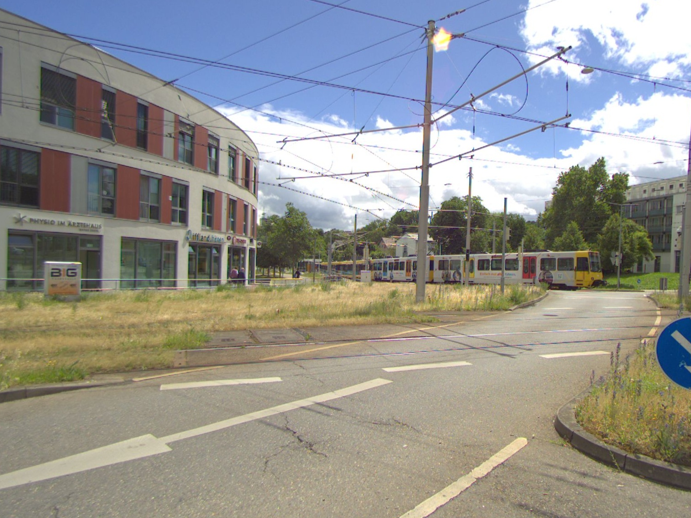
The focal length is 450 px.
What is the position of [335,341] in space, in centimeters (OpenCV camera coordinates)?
(-18, 150, 851)

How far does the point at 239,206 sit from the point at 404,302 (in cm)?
2749

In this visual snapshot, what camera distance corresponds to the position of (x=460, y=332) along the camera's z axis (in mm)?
9783

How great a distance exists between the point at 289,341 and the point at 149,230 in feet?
74.7

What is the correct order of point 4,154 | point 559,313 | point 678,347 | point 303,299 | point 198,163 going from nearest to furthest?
point 678,347, point 559,313, point 303,299, point 4,154, point 198,163

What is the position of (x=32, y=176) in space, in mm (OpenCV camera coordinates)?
(-14993, -3782, 22720)

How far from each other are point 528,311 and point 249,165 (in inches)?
1313

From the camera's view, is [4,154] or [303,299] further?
[4,154]

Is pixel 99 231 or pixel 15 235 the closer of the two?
pixel 15 235

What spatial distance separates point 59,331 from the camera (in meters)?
9.61

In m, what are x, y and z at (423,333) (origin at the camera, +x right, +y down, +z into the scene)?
(1.75, 1.60, 9.87)

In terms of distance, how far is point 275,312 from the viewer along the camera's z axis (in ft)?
42.4

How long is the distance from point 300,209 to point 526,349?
1581 inches

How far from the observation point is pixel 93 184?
2504cm

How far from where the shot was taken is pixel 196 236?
1273 inches

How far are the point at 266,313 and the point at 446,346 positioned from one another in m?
6.12

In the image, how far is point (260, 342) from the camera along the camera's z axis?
8618 millimetres

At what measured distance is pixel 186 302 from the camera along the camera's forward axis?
51.7ft

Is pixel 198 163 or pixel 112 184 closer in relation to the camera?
pixel 112 184

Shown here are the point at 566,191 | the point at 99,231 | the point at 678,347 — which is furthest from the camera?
the point at 566,191

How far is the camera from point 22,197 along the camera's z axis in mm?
22529

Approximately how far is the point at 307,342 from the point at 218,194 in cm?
2887

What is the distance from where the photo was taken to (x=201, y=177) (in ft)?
108
